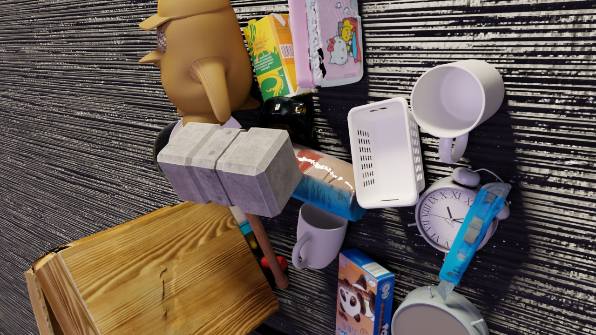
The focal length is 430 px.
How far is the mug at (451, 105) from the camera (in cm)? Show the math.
Edges: (500, 75), (439, 155)
Real size: about 11.0 cm
Size in pixels = sqrt((500 - 439)^2 + (155 - 75)^2) = 101 px
Distance from the camera = focal length * real size / size in pixels = 430 * 11.0 / 101 = 46.8 cm
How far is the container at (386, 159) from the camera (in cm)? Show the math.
Edges: (381, 100), (394, 207)
Real size: about 13.5 cm
Size in pixels = sqrt((394 - 381)^2 + (207 - 100)^2) = 108 px
Distance from the camera = focal length * real size / size in pixels = 430 * 13.5 / 108 = 53.8 cm
